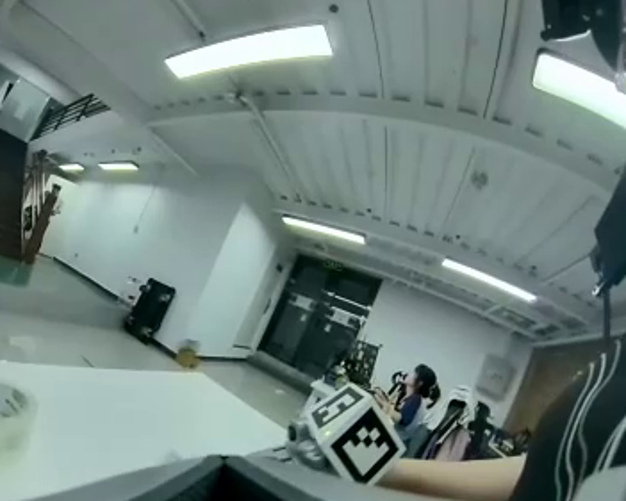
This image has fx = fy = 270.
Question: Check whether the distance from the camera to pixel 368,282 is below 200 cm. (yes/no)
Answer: no

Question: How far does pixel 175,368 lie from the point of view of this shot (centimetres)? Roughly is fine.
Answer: 239 cm

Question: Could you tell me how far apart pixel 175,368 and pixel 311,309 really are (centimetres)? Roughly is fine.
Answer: 221 cm

